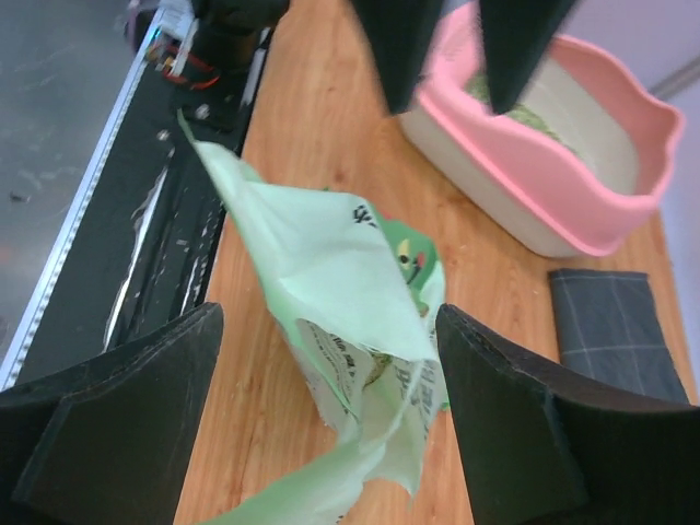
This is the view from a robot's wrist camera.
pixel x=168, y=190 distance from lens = 42.6 centimetres
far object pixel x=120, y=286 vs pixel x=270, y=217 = pixel x=120, y=286
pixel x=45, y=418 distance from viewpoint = 6.3 centimetres
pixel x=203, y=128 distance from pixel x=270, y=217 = 24.7 centimetres
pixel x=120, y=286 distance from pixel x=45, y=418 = 35.3 centimetres
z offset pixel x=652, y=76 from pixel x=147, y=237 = 39.4 centimetres
